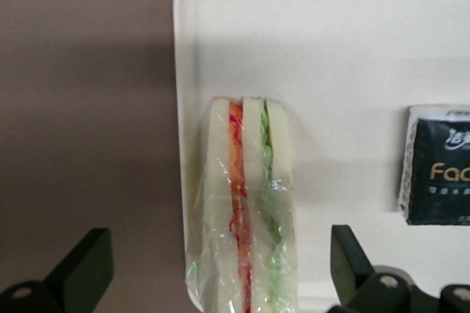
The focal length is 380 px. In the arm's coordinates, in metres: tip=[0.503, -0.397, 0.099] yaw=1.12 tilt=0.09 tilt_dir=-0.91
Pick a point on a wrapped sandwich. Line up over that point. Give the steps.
Wrapped sandwich: pixel (245, 210)
Spot straight below the gripper: (252, 173)
Gap right in the picture: about -0.003 m
Gap up in the picture: about -0.015 m
Picture right, in the arm's axes = (cos(yaw), sin(yaw)) = (cos(1.12), sin(1.12)) = (0.436, 0.900)
Picture up, in the arm's axes = (-sin(yaw), cos(yaw)) = (-0.900, 0.436)
Move = gap right * picture right + gap up * picture up = -0.003 * (0.436, 0.900) + (-0.015) * (-0.900, 0.436) = (0.012, -0.009) m
Target = tip + move = (0.503, -0.397) + (0.012, -0.009) = (0.515, -0.406) m
Length of the move = sqrt(0.012^2 + (-0.009)^2) = 0.015 m
Lined up to begin with (within 0.02 m)? 0.015 < 0.02, so yes
